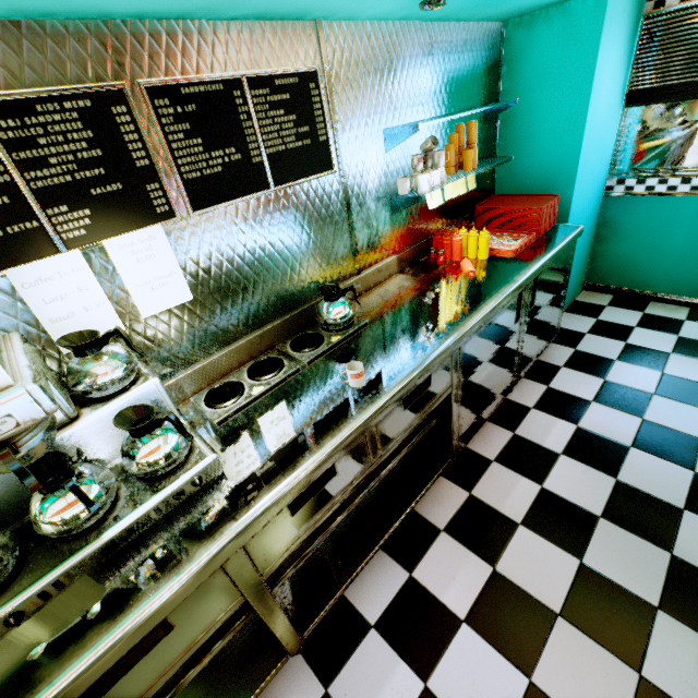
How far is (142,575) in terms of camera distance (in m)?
1.11

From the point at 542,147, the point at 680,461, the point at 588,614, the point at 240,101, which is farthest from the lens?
the point at 542,147

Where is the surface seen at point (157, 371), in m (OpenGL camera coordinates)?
(-0.94, -0.11, -1.71)

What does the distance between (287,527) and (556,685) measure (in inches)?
56.1

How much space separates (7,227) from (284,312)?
1232 mm

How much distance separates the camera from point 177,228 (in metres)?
1.58

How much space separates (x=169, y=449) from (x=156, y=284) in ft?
2.52

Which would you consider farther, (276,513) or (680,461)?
(680,461)

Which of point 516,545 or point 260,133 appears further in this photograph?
point 516,545

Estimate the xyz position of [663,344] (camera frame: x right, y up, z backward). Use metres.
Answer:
(2.95, 0.05, -3.27)

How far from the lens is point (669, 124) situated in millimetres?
3160

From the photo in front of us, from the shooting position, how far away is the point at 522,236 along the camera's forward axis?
2.83 metres

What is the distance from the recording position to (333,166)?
206 cm

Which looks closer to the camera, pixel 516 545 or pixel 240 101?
pixel 240 101

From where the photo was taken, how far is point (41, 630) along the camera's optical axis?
1.02 metres

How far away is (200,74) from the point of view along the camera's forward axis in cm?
145

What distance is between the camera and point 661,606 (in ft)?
5.65

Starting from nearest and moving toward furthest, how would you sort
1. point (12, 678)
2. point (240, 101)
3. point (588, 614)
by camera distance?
1. point (12, 678)
2. point (240, 101)
3. point (588, 614)

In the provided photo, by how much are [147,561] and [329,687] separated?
1.22m

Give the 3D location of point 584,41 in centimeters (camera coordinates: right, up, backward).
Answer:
(171, 223, -254)

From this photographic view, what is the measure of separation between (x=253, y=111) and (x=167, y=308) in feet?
3.32

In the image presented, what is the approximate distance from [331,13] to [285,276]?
127 centimetres

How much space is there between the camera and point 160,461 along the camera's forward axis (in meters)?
1.22
